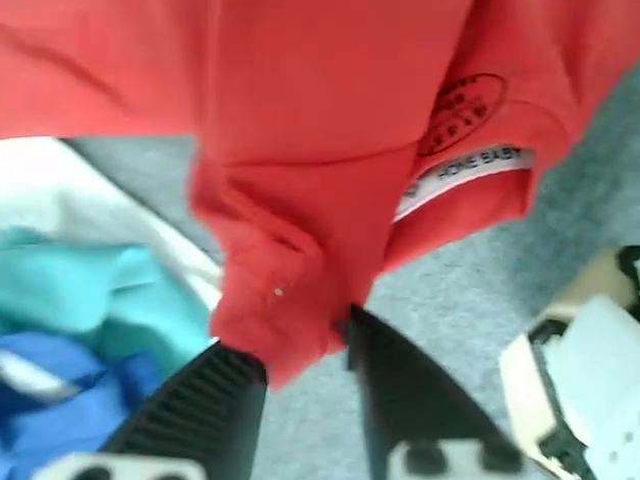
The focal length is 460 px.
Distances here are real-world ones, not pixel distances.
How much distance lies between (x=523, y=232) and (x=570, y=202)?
0.022 meters

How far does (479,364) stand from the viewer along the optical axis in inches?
8.80

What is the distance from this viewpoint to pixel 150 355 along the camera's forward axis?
0.642 ft

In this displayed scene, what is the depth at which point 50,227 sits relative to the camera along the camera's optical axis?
20.5cm

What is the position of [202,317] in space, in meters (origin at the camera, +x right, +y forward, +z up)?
(-0.053, 0.210, -0.036)

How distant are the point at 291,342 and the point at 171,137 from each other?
119mm

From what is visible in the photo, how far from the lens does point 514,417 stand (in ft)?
0.774

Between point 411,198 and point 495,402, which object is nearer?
point 411,198

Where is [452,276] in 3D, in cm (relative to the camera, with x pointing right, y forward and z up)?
(6.0, 21.0, -1.6)

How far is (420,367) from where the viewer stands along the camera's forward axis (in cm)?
10.2

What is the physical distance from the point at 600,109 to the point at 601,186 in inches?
1.25

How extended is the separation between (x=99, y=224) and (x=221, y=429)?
0.152m

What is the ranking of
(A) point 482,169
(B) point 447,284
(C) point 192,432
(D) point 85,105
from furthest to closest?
1. (B) point 447,284
2. (D) point 85,105
3. (A) point 482,169
4. (C) point 192,432

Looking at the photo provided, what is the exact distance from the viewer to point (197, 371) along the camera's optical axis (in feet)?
0.326

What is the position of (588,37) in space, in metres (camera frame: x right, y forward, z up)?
(0.088, 0.151, 0.067)

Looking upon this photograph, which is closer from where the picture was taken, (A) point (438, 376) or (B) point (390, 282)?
(A) point (438, 376)

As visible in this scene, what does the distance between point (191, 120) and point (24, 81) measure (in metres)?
0.064

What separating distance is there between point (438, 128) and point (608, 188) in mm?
87

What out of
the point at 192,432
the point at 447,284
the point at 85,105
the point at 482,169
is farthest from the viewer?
the point at 447,284

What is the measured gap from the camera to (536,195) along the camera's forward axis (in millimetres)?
196

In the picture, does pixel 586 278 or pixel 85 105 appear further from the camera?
pixel 586 278

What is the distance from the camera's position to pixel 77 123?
189 mm

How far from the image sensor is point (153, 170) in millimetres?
203
